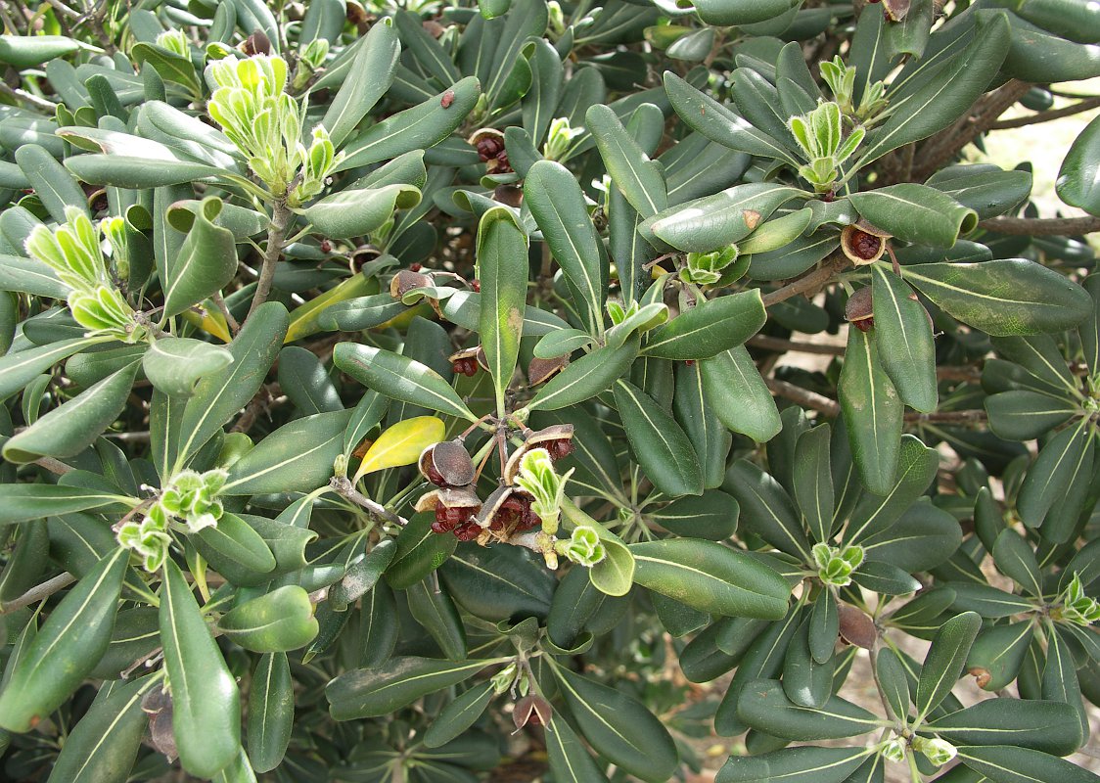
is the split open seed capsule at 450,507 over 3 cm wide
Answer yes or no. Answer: no
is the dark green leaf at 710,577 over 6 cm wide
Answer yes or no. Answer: no
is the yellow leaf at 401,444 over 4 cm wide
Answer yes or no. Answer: no
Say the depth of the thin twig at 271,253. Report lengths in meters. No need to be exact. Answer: around 0.46 m
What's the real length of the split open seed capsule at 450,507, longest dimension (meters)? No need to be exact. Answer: around 0.02 m
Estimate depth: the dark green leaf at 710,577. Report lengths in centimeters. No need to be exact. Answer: around 42 cm
